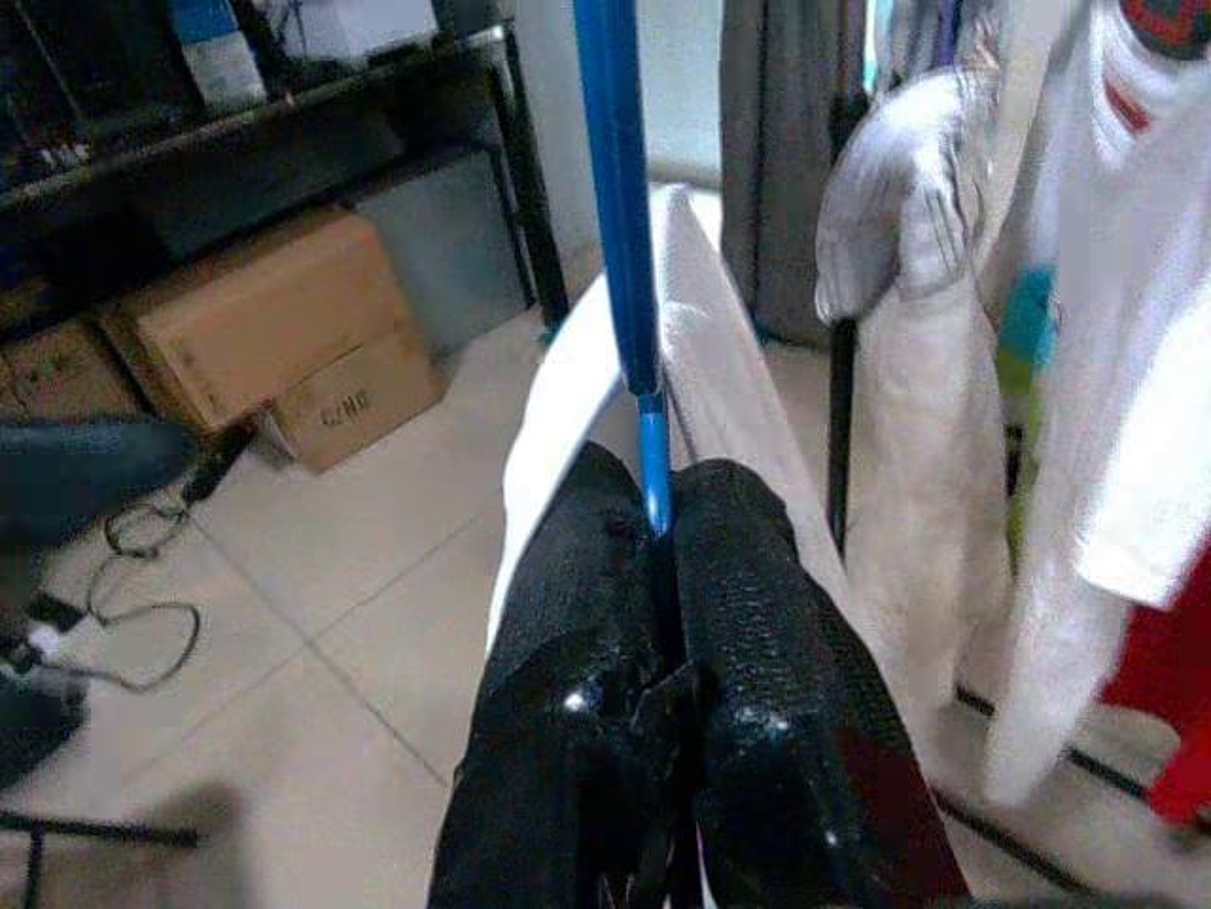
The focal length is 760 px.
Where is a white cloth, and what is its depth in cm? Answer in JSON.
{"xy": [1121, 506], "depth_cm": 39.7}
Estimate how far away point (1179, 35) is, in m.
0.410
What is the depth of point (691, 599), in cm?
6.8
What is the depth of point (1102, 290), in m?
0.461
